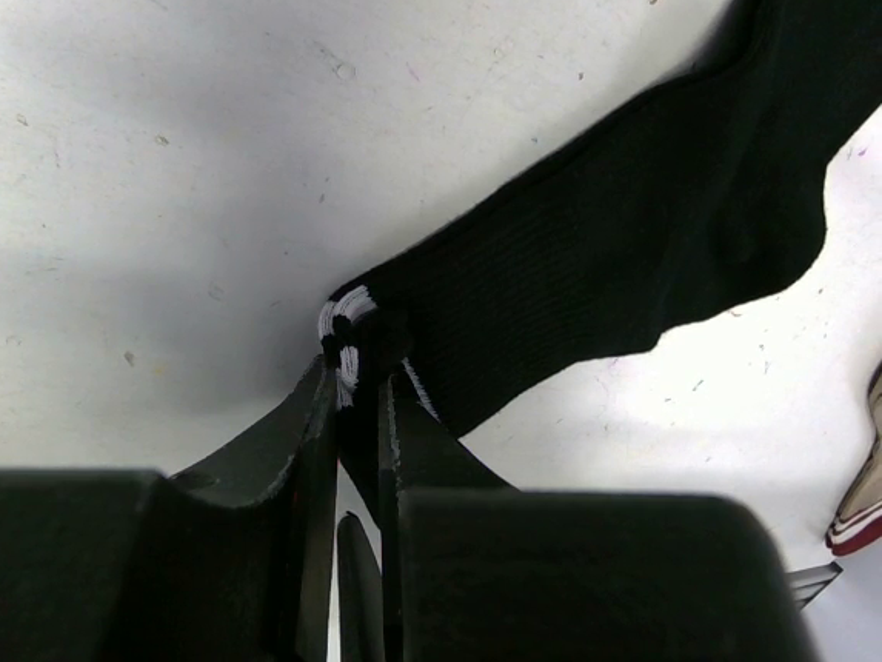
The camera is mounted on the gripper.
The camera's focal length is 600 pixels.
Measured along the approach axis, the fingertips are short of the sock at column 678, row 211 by 4.5 centimeters.
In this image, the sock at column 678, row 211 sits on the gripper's right.
